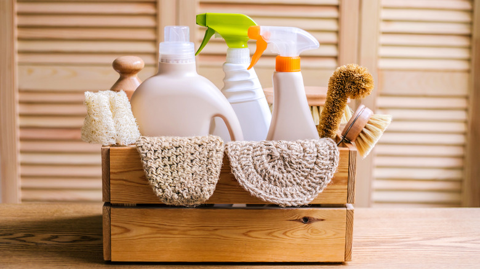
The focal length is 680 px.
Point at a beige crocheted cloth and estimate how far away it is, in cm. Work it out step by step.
Location: (284, 169)
Opposite edges: (232, 167), (335, 169)
Span in the image = √((335 - 232)² + (169 - 167)²) = 103 px
Physical span ≈ 14.4 cm
Distance = focal length × physical span / span in the image = 680 × 14.4 / 103 = 95.1 cm
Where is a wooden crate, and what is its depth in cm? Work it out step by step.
Location: (221, 223)
Opposite edges: (103, 214), (351, 225)
Span in the image = √((351 - 103)² + (225 - 214)²) = 248 px
Physical span ≈ 35.7 cm
Distance = focal length × physical span / span in the image = 680 × 35.7 / 248 = 97.9 cm
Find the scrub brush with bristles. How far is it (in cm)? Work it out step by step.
Location: (340, 94)
Opposite edges: (320, 136), (360, 66)
Span in the image = √((360 - 320)² + (136 - 66)²) = 81 px
Physical span ≈ 11.6 cm
Distance = focal length × physical span / span in the image = 680 × 11.6 / 81 = 97.4 cm
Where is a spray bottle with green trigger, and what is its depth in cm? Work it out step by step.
Location: (237, 75)
Opposite edges: (223, 14), (253, 139)
Span in the image = √((253 - 223)² + (139 - 14)²) = 129 px
Physical span ≈ 19.5 cm
Distance = focal length × physical span / span in the image = 680 × 19.5 / 129 = 102.8 cm
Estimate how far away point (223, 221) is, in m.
0.984
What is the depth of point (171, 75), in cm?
98.0
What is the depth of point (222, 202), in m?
0.978
